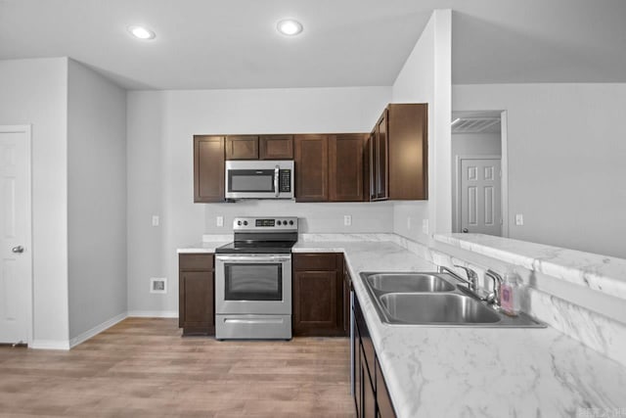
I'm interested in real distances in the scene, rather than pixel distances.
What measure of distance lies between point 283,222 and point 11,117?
2766 millimetres

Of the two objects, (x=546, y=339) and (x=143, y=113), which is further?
(x=143, y=113)

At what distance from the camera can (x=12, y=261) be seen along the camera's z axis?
298 cm

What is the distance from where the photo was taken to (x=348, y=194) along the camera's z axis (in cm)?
344

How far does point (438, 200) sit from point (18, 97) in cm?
385

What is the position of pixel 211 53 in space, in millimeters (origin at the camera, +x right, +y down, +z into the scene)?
(-918, -1410, 2867)

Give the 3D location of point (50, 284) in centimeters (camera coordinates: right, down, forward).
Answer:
(-244, 70, 294)

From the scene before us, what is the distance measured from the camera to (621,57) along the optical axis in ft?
9.65

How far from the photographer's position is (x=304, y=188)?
11.3ft

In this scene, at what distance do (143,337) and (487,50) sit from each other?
423cm

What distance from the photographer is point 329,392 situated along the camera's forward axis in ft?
7.22

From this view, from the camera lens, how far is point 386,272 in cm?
192

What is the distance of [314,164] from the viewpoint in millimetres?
3445

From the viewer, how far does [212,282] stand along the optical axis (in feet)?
10.4

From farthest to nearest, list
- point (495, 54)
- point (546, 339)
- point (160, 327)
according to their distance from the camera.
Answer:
point (160, 327) > point (495, 54) > point (546, 339)

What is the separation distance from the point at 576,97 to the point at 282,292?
3.83 meters

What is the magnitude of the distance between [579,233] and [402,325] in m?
3.53

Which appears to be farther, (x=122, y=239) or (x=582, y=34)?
(x=122, y=239)

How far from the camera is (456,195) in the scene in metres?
4.87

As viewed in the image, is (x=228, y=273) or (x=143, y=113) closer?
(x=228, y=273)

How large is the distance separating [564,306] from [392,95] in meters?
3.11

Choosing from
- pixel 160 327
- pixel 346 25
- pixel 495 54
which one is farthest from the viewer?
pixel 160 327

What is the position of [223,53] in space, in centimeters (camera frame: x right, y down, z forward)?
(-81, -141, 286)
